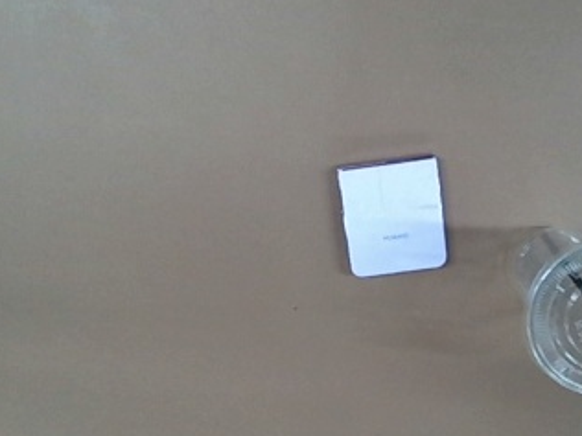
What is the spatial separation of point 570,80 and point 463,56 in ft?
0.266

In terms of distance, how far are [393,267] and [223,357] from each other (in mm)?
159

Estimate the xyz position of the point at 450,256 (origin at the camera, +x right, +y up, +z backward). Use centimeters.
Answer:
(12.6, -3.1, -55.7)

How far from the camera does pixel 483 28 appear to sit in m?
0.527

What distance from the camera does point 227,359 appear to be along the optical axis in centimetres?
58.7

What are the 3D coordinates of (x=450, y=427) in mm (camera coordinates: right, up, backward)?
(133, -175, -579)

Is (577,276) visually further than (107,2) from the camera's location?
No

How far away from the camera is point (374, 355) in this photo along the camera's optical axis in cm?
57.5

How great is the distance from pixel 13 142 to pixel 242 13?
207 mm

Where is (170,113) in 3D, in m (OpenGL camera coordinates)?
(-0.092, 0.080, -0.559)

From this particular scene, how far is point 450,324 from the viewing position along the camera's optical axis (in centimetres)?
56.5

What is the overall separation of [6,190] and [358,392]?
328 millimetres

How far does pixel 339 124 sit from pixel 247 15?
4.14 inches

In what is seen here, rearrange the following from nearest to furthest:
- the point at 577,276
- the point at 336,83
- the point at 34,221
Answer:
the point at 577,276 → the point at 336,83 → the point at 34,221

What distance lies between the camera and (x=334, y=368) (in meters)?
0.580

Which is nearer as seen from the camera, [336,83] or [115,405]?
[336,83]

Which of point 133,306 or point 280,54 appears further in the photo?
point 133,306

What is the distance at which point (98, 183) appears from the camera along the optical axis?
57.3 centimetres

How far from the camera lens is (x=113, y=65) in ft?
1.826

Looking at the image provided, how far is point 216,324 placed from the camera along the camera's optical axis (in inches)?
22.95

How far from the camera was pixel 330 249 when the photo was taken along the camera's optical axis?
1.853 feet

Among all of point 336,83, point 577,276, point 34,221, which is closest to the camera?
point 577,276

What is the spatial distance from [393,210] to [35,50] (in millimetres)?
300
